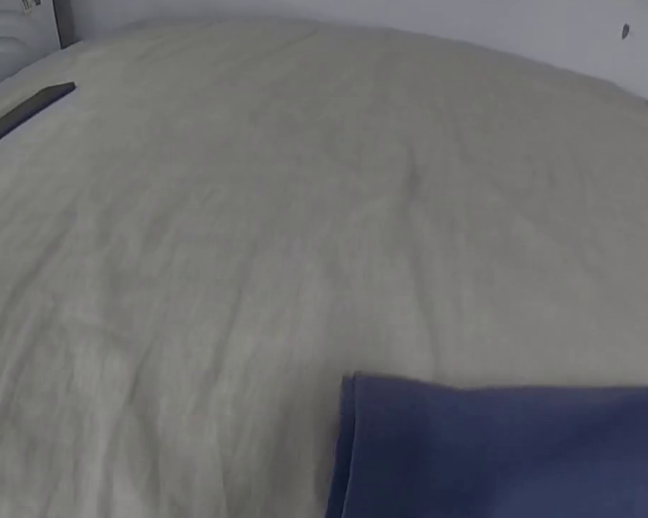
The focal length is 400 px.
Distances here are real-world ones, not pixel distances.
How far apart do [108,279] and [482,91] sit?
489mm

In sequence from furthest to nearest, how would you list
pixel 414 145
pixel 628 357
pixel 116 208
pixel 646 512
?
pixel 414 145 > pixel 116 208 > pixel 628 357 > pixel 646 512

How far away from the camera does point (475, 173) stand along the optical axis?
1.015ft

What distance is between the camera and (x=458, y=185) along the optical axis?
0.292 m

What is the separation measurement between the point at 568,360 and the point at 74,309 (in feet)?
0.868

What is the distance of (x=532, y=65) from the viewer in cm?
79.1

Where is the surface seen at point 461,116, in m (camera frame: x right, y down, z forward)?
(0.139, -0.157, 0.402)

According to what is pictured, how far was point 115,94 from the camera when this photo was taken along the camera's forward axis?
1.494 feet

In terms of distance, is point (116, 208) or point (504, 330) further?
point (116, 208)

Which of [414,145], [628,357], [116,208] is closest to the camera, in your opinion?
[628,357]

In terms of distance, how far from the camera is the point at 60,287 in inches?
8.16

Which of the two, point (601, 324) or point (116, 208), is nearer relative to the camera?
point (601, 324)

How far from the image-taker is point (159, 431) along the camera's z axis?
0.476 ft

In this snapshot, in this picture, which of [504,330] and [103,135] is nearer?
[504,330]

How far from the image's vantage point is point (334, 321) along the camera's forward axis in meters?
0.190

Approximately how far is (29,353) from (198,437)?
0.113 m

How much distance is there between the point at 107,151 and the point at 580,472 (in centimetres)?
40.8

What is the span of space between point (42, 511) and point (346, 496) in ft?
0.414

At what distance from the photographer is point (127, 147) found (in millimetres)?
332

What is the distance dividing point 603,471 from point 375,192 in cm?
21.6

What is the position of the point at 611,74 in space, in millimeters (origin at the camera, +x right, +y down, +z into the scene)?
(759, -580, 887)

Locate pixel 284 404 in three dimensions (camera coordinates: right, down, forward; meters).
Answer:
(-0.017, 0.059, 0.156)

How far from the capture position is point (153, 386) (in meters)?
0.161
